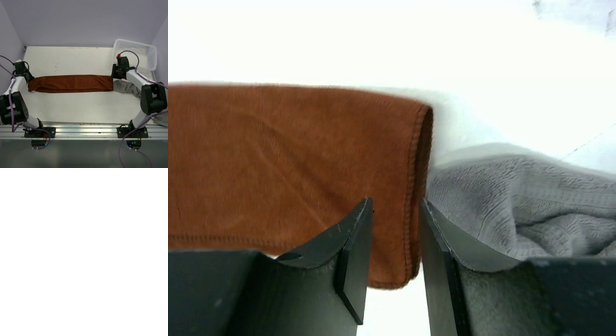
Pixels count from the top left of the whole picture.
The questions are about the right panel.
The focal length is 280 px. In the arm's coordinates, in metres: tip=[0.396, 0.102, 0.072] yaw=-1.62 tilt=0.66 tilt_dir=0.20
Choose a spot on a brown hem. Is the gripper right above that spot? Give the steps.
Brown hem: pixel (273, 154)
Where the gripper would land: (407, 183)
Offset right in the picture ≈ -0.106 m
Offset up in the picture ≈ 0.016 m
Picture right, in the arm's axes = (cos(yaw), sin(yaw)) = (cos(-1.62), sin(-1.62)) = (-0.049, -0.999)
Picture up, in the arm's axes = (-sin(yaw), cos(yaw)) = (0.999, -0.049)
Move = offset right · picture right + offset up · picture up = -0.106 · (-0.049, -0.999) + 0.016 · (0.999, -0.049) = (0.021, 0.105) m
Target = tip + move = (0.396, 0.102) + (0.021, 0.105) = (0.417, 0.207) m
Length of the move = √(0.021² + 0.105²) = 0.107 m
Lined up (within 0.02 m)? 0.107 ≥ 0.02, so no
